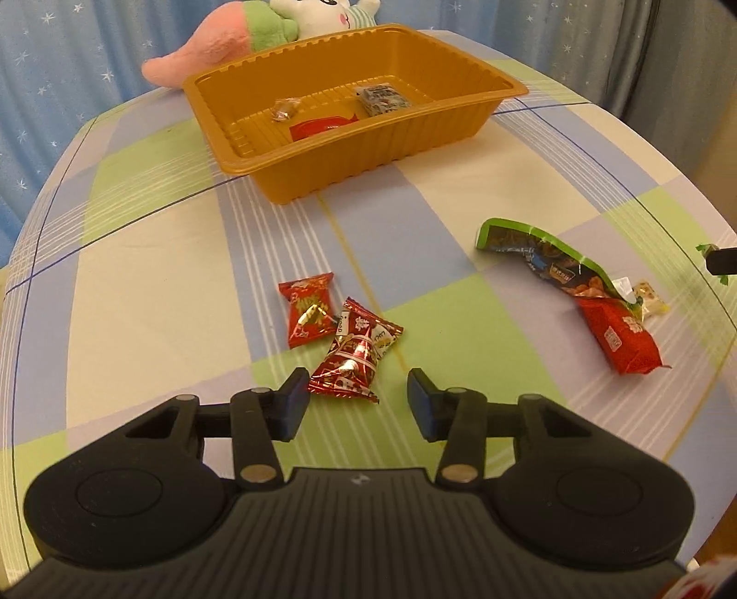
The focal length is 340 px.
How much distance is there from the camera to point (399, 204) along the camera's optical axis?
0.817 ft

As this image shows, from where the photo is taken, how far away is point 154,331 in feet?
0.639

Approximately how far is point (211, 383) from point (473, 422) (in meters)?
0.148

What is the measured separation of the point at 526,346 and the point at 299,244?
0.159 m

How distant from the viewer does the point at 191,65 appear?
363 mm

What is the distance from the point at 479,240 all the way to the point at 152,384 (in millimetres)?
216

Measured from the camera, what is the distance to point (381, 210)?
0.245 m

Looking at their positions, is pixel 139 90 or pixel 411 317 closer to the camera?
pixel 411 317

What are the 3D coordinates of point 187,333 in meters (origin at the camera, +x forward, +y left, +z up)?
(0.193, 0.108, -0.026)

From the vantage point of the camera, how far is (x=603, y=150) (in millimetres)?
302

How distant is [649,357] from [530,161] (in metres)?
0.215

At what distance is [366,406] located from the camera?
0.548 ft

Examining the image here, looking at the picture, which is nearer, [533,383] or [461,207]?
[533,383]

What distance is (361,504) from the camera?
0.172 ft

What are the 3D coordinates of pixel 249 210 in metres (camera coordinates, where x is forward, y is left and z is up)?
(0.253, 0.086, 0.064)

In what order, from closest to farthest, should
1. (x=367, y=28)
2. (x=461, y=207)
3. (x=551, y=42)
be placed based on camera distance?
(x=461, y=207), (x=367, y=28), (x=551, y=42)

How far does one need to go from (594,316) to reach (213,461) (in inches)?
8.98

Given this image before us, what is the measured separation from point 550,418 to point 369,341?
10.6 centimetres

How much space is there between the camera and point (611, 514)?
39mm

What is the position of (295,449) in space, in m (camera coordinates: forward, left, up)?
(0.155, 0.032, -0.077)

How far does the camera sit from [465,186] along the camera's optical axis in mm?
260

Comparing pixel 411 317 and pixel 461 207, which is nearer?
pixel 411 317

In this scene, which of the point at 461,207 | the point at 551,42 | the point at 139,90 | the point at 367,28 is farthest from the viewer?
the point at 551,42
